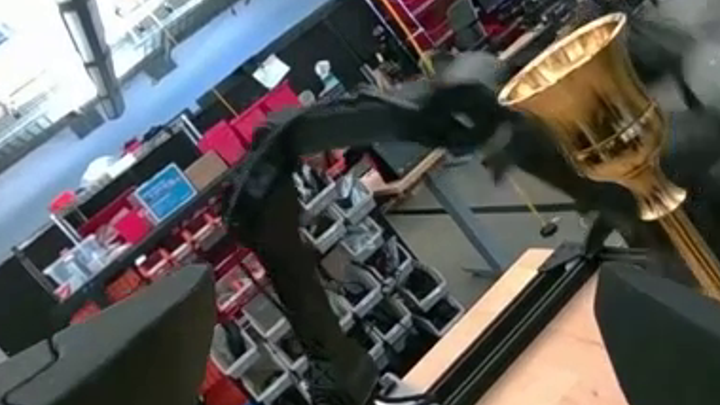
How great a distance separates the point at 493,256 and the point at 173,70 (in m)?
3.08

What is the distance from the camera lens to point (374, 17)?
4.98m

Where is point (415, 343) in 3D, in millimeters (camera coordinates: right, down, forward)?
(219, 555, 2448)

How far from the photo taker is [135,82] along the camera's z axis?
15.454ft

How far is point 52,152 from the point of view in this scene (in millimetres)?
4594

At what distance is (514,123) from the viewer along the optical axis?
1.444 feet

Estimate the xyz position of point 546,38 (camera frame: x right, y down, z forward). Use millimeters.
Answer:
(808, -712, 2656)

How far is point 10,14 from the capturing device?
354.7cm

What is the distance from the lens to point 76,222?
4083mm

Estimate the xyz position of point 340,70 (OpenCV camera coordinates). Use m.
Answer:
(-0.162, -1.064, 4.926)

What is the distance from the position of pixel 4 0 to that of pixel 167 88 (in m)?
1.38

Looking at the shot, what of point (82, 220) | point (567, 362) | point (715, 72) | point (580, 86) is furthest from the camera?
point (82, 220)

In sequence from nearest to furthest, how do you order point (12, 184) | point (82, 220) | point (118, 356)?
point (118, 356)
point (82, 220)
point (12, 184)

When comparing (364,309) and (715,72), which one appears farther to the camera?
(715,72)

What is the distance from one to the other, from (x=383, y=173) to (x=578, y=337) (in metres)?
1.76

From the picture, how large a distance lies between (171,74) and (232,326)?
9.835ft

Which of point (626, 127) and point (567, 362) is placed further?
point (567, 362)

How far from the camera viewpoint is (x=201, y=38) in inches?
187.96

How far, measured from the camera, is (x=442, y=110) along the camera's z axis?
44.8 centimetres

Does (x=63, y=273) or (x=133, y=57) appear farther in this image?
(x=133, y=57)

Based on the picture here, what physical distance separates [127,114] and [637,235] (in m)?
4.75

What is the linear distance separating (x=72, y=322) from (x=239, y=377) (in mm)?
847

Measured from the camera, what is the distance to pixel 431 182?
2756 mm
